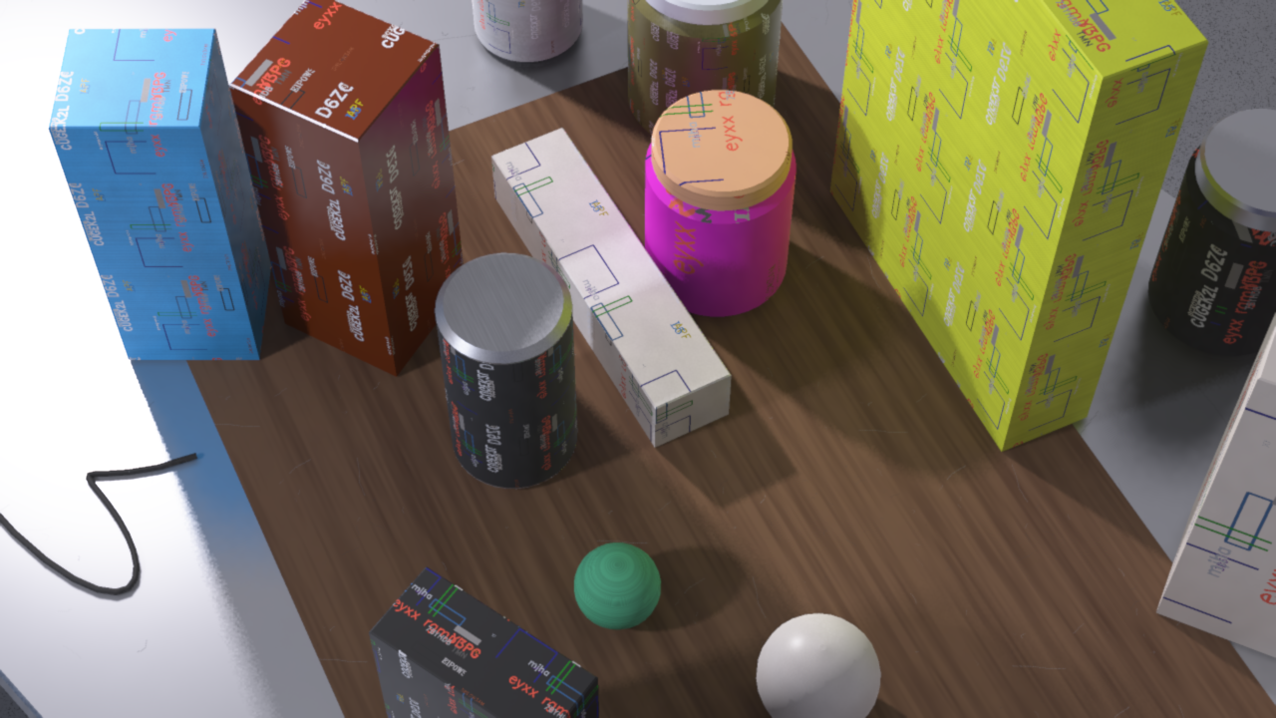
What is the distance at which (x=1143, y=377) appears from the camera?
3.699 ft

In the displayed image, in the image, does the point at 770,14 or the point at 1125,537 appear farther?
the point at 770,14

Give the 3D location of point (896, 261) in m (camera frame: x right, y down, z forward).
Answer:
(0.141, -0.053, 1.143)

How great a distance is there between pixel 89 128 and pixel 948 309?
44.4 centimetres

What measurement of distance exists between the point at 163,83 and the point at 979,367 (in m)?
0.435

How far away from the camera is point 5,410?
111.4 cm

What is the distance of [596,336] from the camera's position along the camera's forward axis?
111.7 centimetres

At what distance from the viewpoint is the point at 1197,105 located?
6.988ft

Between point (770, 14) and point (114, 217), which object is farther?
point (770, 14)

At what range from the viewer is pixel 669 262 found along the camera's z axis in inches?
44.07

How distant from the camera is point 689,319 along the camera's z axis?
3.614 ft

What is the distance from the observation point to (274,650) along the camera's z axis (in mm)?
1033

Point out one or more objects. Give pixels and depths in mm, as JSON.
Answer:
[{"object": "jar", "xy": [720, 200], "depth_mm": 1065}]

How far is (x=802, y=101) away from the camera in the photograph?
48.82 inches

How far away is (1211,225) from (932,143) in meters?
0.150

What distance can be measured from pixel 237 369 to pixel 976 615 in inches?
16.26

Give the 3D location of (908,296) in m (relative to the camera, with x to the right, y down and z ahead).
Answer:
(0.148, -0.034, 1.144)

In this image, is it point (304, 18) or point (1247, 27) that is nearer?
point (304, 18)
